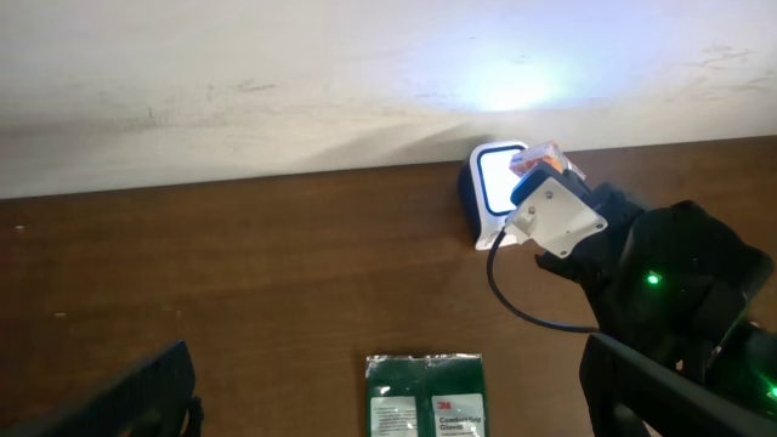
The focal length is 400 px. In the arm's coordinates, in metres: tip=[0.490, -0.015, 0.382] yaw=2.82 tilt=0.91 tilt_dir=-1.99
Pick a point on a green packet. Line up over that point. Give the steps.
Green packet: pixel (427, 402)
Spot straight below the gripper: (347, 397)
Error right in the picture ≈ 0.092 m
Error up in the picture ≈ -0.004 m
Picture right, in the arm's axes = (cos(yaw), sin(yaw)) = (cos(2.82), sin(2.82)) = (-0.949, 0.316)
Picture up, in the arm's axes = (-sin(yaw), cos(yaw)) = (-0.316, -0.949)
Move = error right × picture right + error up × picture up = 0.092 × (-0.949, 0.316) + (-0.004) × (-0.316, -0.949) = (-0.086, 0.033) m
New position = tip + move = (0.490, -0.015) + (-0.086, 0.033) = (0.404, 0.018) m
Length of the move = √((-0.086)² + 0.033²) = 0.092 m
Lined up before moving (within 0.02 m)? 0.092 ≥ 0.02, so no
